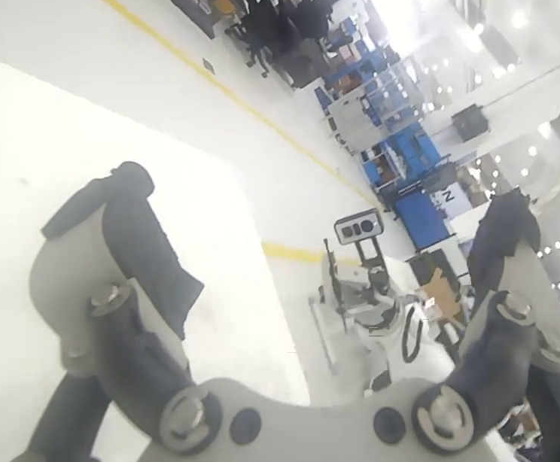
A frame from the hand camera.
what depth is the spot at (399, 68) at
18.6 feet
what depth is the spot at (278, 55) at
12.4 feet
what depth is the spot at (350, 86) at
19.4 feet
what depth is the spot at (113, 107) at
5.3 feet
what depth is the spot at (0, 235) at
1.3 feet
